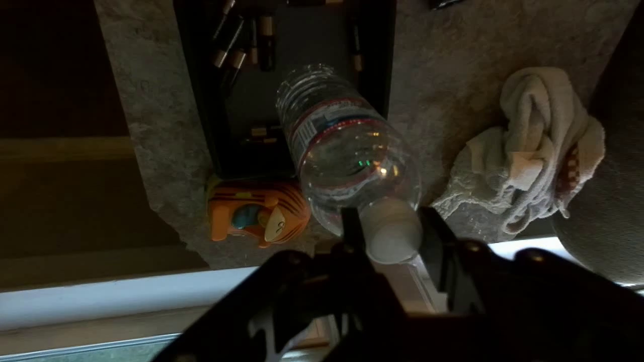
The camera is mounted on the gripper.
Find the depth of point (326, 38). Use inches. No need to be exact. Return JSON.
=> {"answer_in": 13}
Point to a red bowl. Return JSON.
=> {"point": null}
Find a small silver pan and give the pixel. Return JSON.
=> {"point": null}
